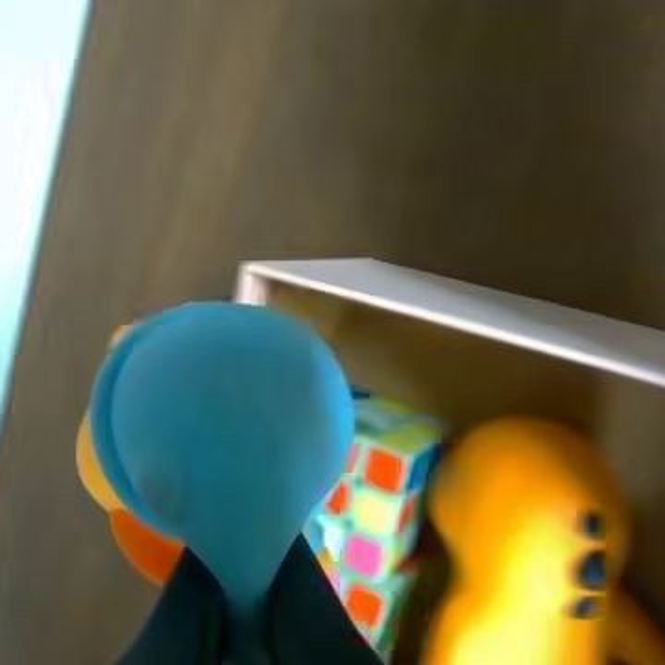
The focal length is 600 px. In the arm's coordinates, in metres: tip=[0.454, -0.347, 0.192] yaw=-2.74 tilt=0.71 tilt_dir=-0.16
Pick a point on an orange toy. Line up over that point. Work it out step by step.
Orange toy: pixel (529, 514)
Going straight down, the gripper lands at: (518, 380)
Offset right in the image ≈ 0.016 m
Offset up in the image ≈ -0.038 m
Image right, in the arm's axes = (cos(yaw), sin(yaw)) = (cos(-2.74), sin(-2.74)) = (-0.920, -0.391)
Image up, in the arm's axes = (-sin(yaw), cos(yaw)) = (0.391, -0.920)
Move = offset right · image right + offset up · image up = 0.016 · (-0.920, -0.391) + (-0.038) · (0.391, -0.920) = (-0.030, 0.029) m
Target = tip + move = (0.454, -0.347) + (-0.030, 0.029) = (0.424, -0.318) m
Distance to move = √((-0.030)² + 0.029²) = 0.042 m
Already lined up (within 0.02 m)? 0.042 ≥ 0.02, so no
